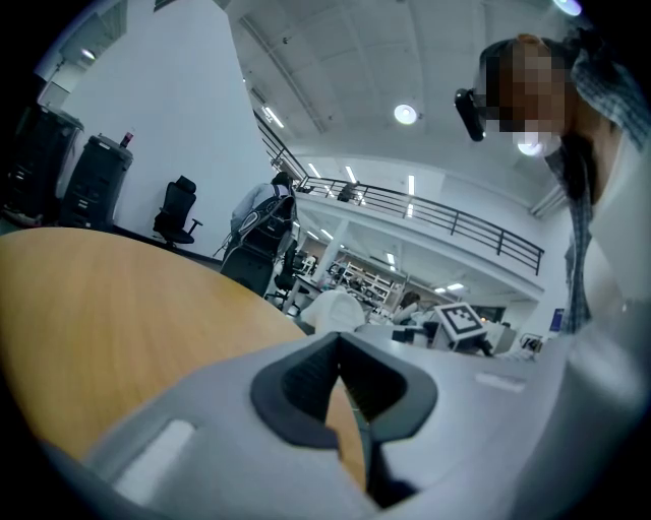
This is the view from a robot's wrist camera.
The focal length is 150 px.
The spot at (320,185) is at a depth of 14.8 feet.
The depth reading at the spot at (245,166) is 7.1 feet.
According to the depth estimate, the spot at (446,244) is 8.7 feet from the camera.
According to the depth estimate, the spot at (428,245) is 9.2 feet from the camera.
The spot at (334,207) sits 12.6 feet from the camera.
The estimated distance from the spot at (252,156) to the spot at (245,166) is 0.7 feet.
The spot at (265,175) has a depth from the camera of 8.6 feet.
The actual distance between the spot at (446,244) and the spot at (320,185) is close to 12.5 feet.
